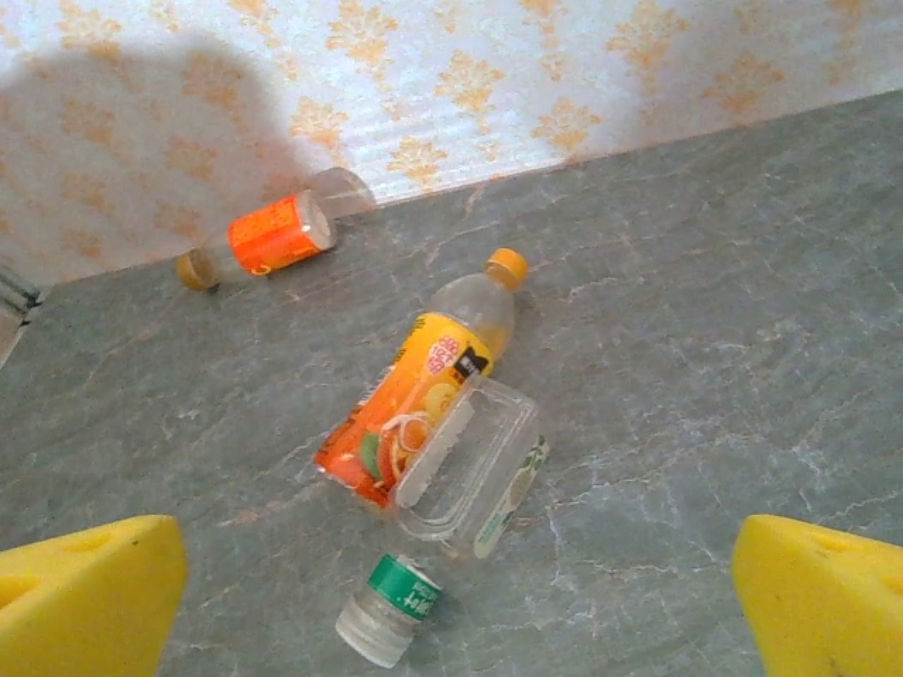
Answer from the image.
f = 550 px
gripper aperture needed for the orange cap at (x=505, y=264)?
3 centimetres.
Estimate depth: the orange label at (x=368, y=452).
33 centimetres.
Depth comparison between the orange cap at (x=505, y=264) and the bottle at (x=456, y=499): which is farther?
The orange cap.
